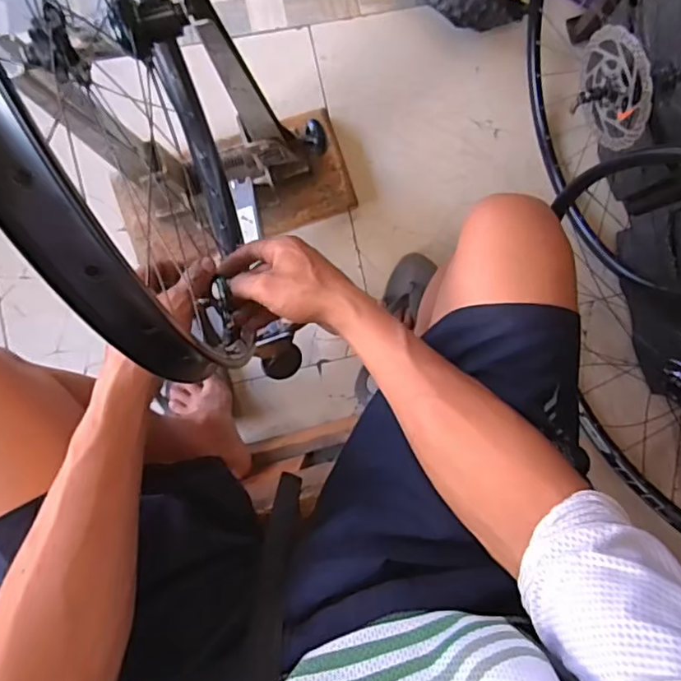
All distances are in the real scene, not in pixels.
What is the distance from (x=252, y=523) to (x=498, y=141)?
760 mm

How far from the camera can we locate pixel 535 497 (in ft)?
1.228

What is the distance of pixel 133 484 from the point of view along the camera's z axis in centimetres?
44.5

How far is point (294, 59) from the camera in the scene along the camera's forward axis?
0.989 m

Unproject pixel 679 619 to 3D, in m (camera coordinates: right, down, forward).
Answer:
(0.164, 0.134, 0.272)

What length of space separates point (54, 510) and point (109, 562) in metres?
0.050

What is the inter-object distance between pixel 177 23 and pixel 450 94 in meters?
0.636

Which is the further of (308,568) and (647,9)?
(647,9)

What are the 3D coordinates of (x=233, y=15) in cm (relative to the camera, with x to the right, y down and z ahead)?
(-19.1, -58.6, 98.9)

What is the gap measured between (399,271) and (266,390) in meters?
0.308

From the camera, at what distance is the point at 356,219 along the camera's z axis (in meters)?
0.995

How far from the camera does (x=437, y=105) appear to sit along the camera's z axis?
984 mm

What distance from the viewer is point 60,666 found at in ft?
1.199

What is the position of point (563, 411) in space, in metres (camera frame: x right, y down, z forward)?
(0.186, 0.059, 0.463)

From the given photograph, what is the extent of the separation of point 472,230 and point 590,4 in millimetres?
733

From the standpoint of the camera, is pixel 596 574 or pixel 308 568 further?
pixel 308 568

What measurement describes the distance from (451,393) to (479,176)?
682mm

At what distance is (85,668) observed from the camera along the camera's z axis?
0.373 metres

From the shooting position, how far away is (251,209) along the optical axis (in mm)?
847

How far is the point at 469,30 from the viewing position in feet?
3.134

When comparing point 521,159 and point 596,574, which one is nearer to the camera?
point 596,574

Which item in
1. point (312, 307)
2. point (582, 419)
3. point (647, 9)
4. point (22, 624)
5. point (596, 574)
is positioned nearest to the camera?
point (596, 574)

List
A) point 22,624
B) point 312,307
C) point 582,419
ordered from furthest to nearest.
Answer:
point 582,419
point 312,307
point 22,624
